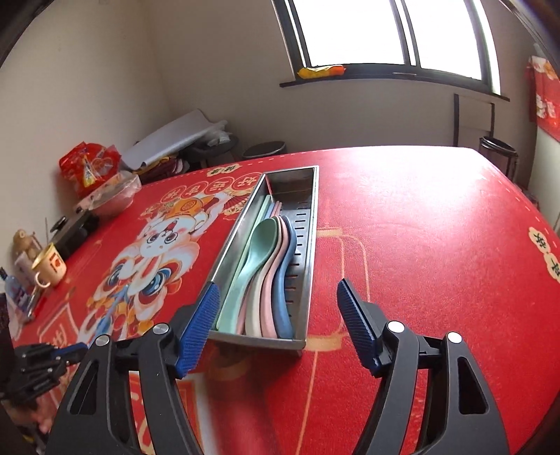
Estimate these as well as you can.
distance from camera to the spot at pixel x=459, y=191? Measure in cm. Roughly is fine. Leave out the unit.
26
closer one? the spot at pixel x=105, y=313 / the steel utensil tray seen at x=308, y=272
steel utensil tray seen at x=308, y=272
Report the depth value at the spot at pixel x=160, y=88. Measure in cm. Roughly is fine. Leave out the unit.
105
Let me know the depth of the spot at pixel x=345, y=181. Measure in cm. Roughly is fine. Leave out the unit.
36
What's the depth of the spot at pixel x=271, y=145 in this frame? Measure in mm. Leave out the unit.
1153
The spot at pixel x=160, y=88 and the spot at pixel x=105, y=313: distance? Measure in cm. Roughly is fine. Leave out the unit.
145
